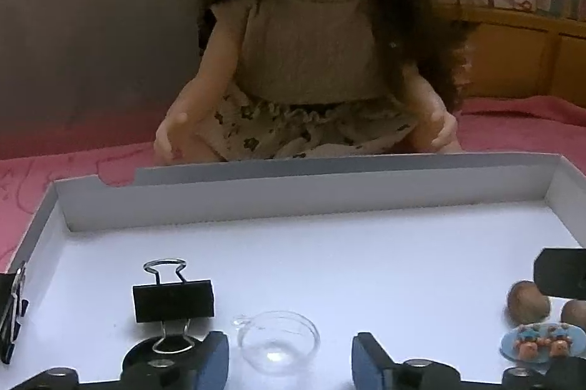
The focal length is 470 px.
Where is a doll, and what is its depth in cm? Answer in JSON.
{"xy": [320, 24], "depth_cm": 26.4}
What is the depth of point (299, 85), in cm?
28.7
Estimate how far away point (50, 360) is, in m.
0.173
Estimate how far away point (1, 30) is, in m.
0.287
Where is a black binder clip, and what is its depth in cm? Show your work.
Pixel: (172, 301)
Edges: (135, 311), (214, 301)
Span in pixels = √((214 - 135)² + (311 - 301)²) = 80 px
Physical span ≈ 3.4 cm
Distance = focal length · physical span / span in pixels = 470 · 3.4 / 80 = 20.0 cm
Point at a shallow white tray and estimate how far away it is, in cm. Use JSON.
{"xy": [295, 186], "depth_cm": 24.6}
